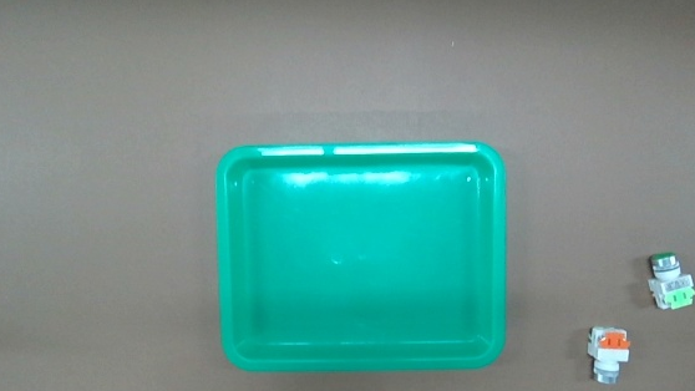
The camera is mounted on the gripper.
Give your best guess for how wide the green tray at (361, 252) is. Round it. about 33 centimeters
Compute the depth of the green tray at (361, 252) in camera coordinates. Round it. about 59 centimeters
